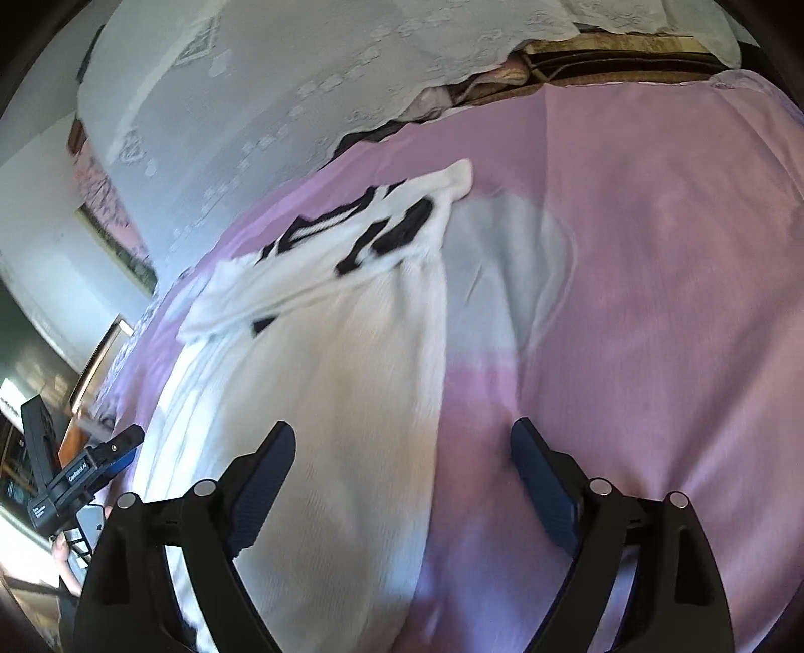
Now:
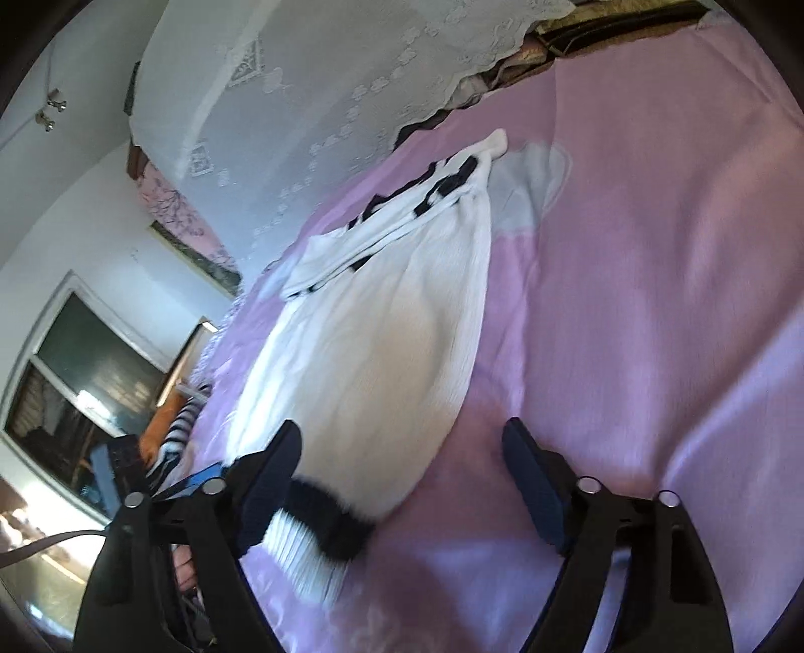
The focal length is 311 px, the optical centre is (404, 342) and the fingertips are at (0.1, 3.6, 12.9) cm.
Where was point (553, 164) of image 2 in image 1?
[548, 243]
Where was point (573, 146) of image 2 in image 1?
[575, 218]
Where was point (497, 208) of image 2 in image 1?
[458, 301]
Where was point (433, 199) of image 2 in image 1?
[365, 256]
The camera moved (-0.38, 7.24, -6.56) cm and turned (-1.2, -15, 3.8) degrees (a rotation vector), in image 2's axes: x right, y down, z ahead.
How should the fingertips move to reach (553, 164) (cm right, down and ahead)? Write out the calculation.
In image 1: (548, 243)
Lens distortion: too large to triangulate
Depth ≈ 19.4 cm
Right of the camera ≈ 11.7 cm
Down from the camera ≈ -14.0 cm
From the fingertips = (right, down, depth) − fingertips = (11.7, -14.0, 19.4) − (0.1, 3.6, 12.9) = (11.6, -17.6, 6.5) cm
If I closed now, would that point be between the fingertips? no
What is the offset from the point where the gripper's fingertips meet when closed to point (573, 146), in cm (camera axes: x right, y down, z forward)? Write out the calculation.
In image 1: (575, 218)
Lens distortion: too large to triangulate
Depth ≈ 18.7 cm
Right of the camera ≈ 13.7 cm
Down from the camera ≈ -15.9 cm
From the fingertips = (right, down, depth) − fingertips = (13.7, -15.9, 18.7) − (0.1, 3.6, 12.9) = (13.6, -19.5, 5.8) cm
If I closed now, would that point be between the fingertips? no
